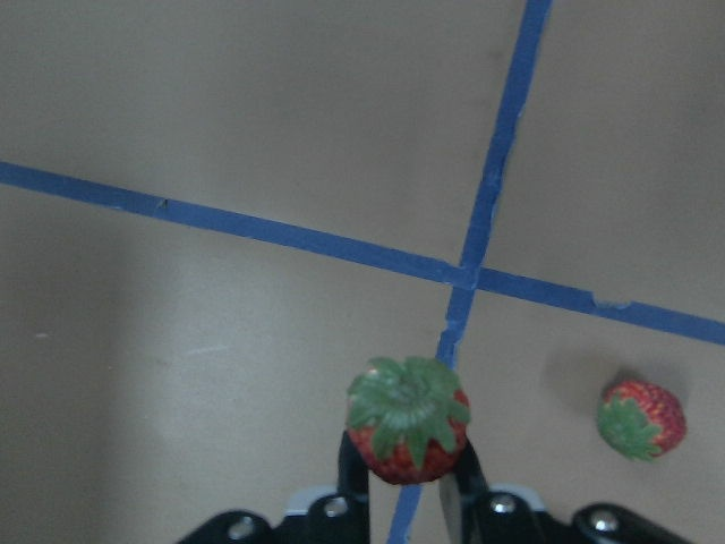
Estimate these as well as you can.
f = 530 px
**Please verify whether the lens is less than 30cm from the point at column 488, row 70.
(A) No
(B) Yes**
B

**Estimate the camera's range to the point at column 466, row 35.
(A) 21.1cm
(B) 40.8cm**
A

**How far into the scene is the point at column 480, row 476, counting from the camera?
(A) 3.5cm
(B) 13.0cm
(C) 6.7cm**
B

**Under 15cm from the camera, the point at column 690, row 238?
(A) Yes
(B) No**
B

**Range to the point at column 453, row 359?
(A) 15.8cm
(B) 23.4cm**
B

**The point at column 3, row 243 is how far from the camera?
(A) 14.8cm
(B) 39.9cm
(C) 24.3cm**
C

